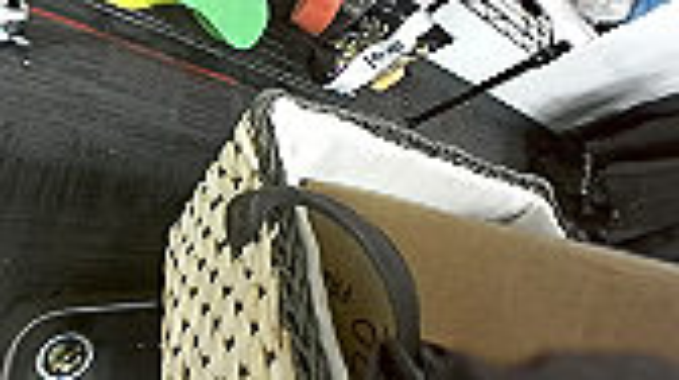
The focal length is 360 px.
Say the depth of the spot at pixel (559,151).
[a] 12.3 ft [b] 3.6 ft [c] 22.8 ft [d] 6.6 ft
d
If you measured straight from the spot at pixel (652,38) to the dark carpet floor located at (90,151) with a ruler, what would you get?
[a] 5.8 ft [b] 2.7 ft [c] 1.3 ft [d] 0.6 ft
a
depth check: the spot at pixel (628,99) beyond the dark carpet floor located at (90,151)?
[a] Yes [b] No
a
